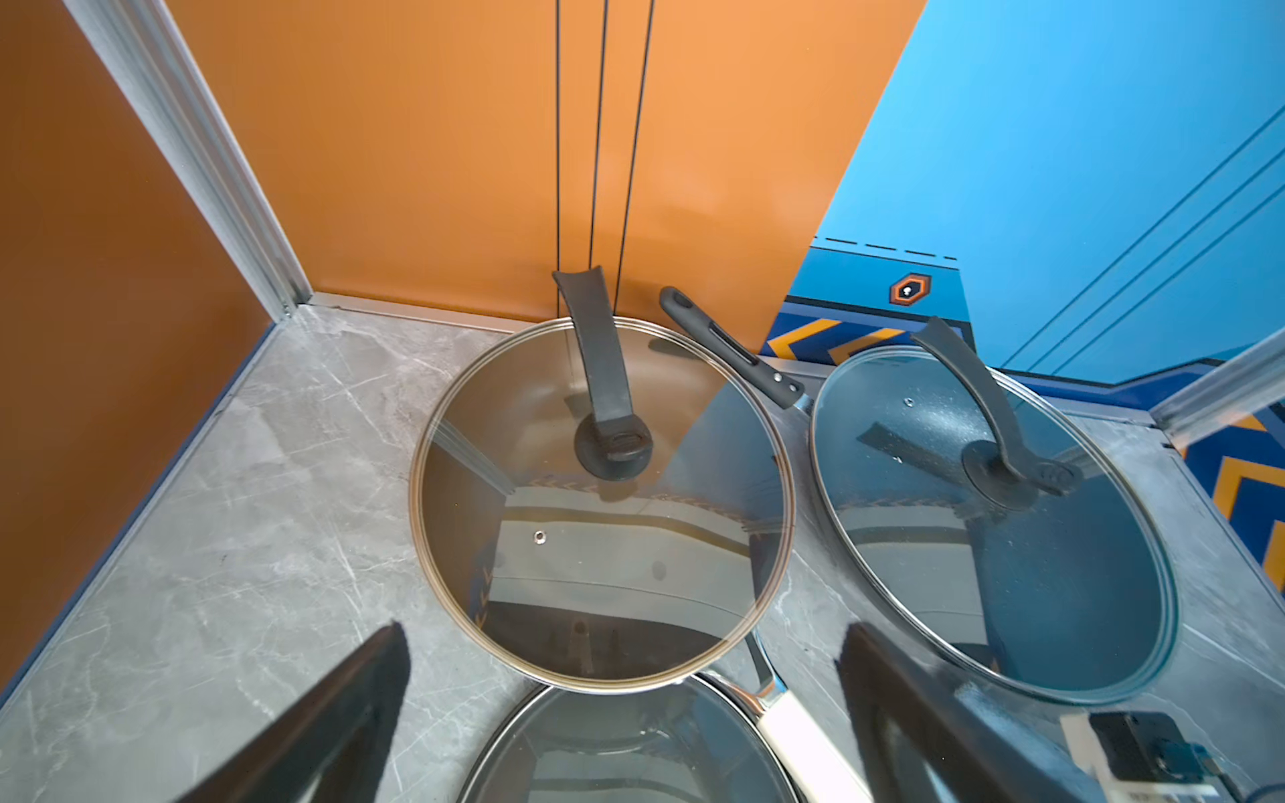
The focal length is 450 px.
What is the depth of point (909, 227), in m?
0.469
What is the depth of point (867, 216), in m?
0.462
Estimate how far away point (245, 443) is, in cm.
43.9
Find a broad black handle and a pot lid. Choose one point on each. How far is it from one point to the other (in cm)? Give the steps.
Broad black handle: pixel (680, 308), depth ≈ 44.2 cm
Pot lid: pixel (666, 745), depth ≈ 33.7 cm
Gap across the image ≈ 32.8 cm
Depth gap = 44.2 - 33.7 = 10.5 cm
Total distance = √(gap across the image² + depth gap²) = √(32.8² + 10.5²) = 34.4 cm
